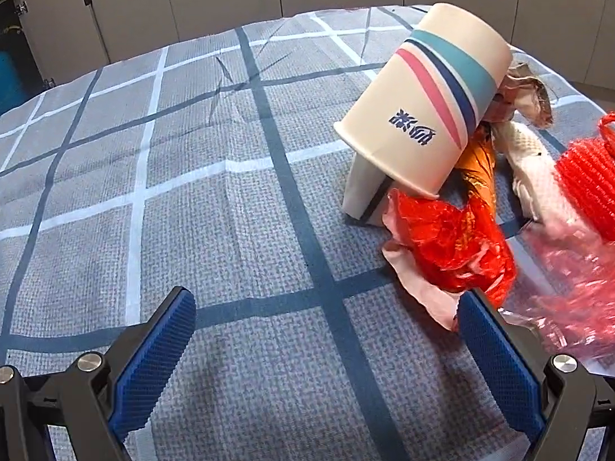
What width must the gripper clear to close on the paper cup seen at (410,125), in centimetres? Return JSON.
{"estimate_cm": 5.4}
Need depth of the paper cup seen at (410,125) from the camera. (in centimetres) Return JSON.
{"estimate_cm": 14.5}
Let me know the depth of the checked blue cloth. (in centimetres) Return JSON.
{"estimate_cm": 11.9}
